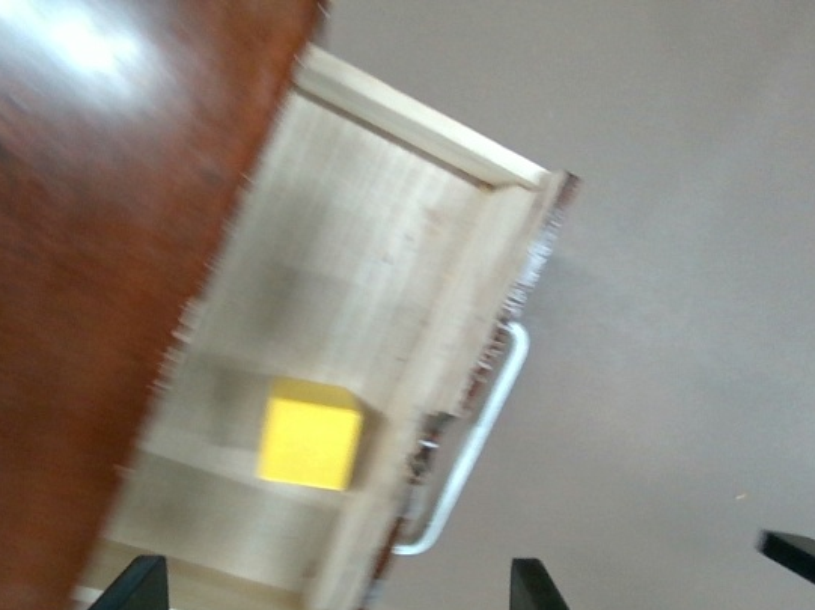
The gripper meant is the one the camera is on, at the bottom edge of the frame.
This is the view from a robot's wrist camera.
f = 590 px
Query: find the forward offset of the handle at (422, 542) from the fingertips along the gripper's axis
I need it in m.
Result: 0.201 m
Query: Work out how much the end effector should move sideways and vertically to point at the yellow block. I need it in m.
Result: 0.025 m left and 0.016 m up
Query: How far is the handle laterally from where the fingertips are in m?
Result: 0.040 m right
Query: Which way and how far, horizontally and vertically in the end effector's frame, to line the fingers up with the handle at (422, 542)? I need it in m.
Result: 0.040 m right and 0.067 m down
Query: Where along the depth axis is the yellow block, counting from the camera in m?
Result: 0.324 m
